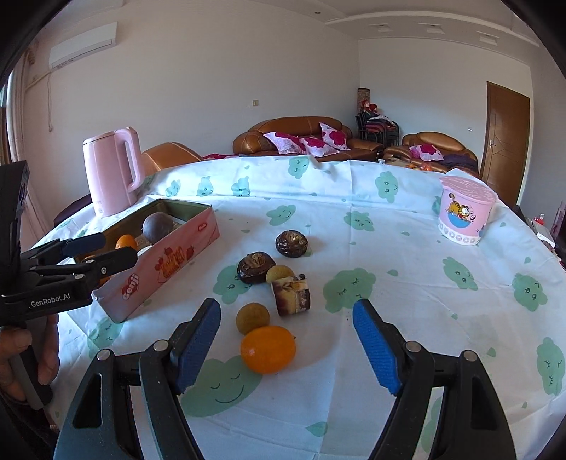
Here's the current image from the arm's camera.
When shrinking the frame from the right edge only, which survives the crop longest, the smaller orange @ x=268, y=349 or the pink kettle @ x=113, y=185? the pink kettle
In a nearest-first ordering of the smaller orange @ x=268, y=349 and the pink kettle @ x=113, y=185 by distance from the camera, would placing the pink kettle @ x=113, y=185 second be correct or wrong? correct
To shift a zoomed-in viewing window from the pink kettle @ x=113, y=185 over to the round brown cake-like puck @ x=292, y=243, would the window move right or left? right
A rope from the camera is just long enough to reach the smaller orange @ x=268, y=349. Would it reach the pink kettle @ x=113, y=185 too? no
